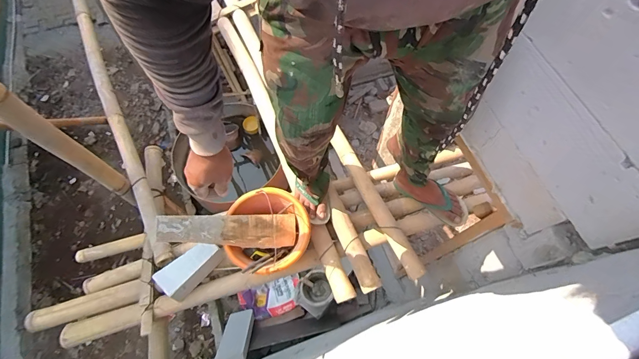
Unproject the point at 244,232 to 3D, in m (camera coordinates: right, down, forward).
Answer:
(-0.226, 0.159, 0.973)

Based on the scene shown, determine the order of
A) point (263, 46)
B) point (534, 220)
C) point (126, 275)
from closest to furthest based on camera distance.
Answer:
point (263, 46), point (534, 220), point (126, 275)

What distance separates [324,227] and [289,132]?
53.2cm

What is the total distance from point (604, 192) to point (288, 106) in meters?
0.642

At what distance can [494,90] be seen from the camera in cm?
82.1

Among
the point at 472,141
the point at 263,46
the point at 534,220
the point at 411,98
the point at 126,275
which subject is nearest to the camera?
the point at 263,46

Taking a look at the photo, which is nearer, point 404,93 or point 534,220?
point 404,93

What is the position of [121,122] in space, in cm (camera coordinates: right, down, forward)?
(-76.9, -22.1, 126.3)

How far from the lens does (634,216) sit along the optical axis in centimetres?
60.6

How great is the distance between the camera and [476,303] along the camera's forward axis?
3.734ft

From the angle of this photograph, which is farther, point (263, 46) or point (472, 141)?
point (472, 141)

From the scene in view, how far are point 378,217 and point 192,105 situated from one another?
798mm

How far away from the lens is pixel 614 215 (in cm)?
64.1

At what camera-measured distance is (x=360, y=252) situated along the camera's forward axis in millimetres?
1045

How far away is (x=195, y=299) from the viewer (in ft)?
3.448

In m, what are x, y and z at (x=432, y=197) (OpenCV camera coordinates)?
(0.411, 0.067, 1.178)

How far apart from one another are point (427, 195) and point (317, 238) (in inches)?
17.20

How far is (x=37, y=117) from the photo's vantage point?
75.6 cm

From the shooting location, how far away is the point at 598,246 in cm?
70.5

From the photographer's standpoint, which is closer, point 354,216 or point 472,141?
point 472,141

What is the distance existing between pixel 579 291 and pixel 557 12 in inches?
20.19

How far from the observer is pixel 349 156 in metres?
1.224

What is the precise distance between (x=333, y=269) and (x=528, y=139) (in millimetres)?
647
